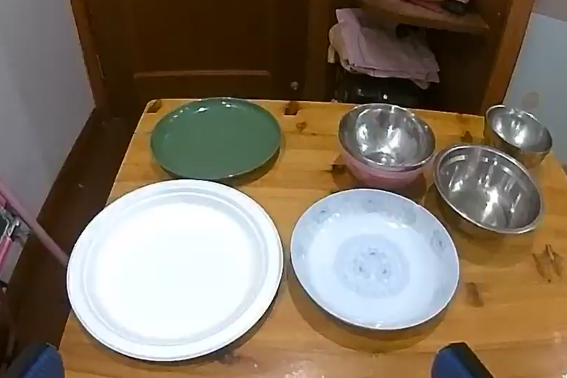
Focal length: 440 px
Input: Ignore everything else; how wide is the big round white plate @ (177,268)?
[1] 3 centimetres [2] 7 centimetres [3] 12 centimetres [4] 23 centimetres
Output: [4]
Input: Tell me the distance from the viewpoint to the big round white plate @ (177,268).
[1] 171 centimetres [2] 89 centimetres [3] 46 centimetres [4] 329 centimetres
Output: [3]
Input: If you measured from the camera, would the smaller dark green plate @ (209,139) or the small metal bowl @ (486,191) be closer?
[1] the smaller dark green plate [2] the small metal bowl
Output: [2]
